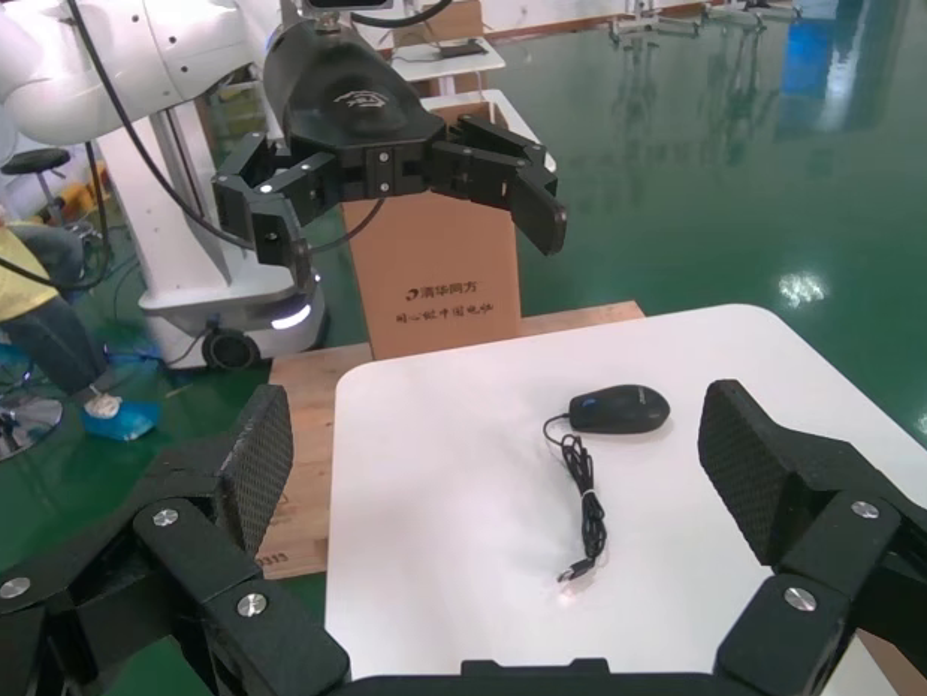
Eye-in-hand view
> How far is the tall carton at (437, 279) to the mouse at (619, 407)? [centimeters] Use a full sentence.
The segment joining the tall carton and the mouse has a length of 93.0 cm.
> How far is the mouse from where the picture was taken? [centimeters] Use a full sentence.
The range from the camera to the mouse is 68.4 cm.
> What's the span of the mouse along its longest direction? [centimeters] Use a full sentence.
In the real world, the longest dimension of the mouse is about 10.4 cm.
> From this vantage point, how far off is the tall carton? [centimeters] Tell me briefly.
The depth of the tall carton is 155.2 cm.
